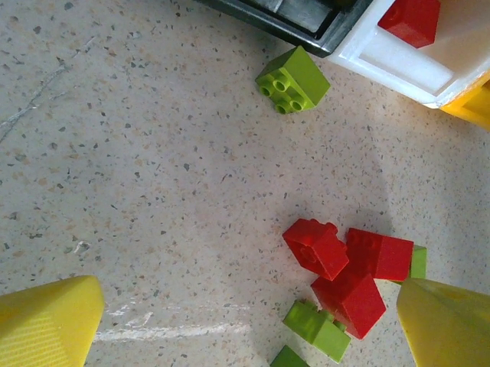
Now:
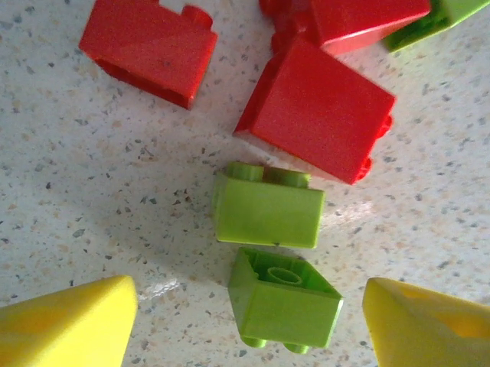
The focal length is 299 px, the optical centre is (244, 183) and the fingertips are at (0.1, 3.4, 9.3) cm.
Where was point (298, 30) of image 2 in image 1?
[369, 268]
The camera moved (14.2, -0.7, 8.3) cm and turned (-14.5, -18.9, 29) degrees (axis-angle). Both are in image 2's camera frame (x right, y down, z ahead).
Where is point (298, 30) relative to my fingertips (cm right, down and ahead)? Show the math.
Match in image 1: (369, 268)
Lens distortion: small
Corrected for the turn = (369, 268) rotated by (14.5, 18.9, -29) degrees = (516, 88)
Disparity in x = 516 - 298 = 218 px
Pixels from centre = 516 - 244 = 272 px
Depth = (focal length × move right - pixels from centre × move ahead) / disparity = (299 × 14.2 - 272 × 8.3) / 218 = (4245.8 - 2257.6) / 218 = 1988.2 / 218 = 9.1 cm
Right of the camera = (x - centre x) × depth / focal length = (298 - 244) × 9.1 / 299 = 1.6 cm
Down from the camera = (y - centre y) × depth / focal length = (30 - 183) × 9.1 / 299 = -4.7 cm
From the fingertips = (right, down, depth) - fingertips = (1.6, -4.7, 9.1) - (0.1, 3.4, 9.3) = (1.5, -8.1, -0.2) cm
Is that point where the fingertips would close? no
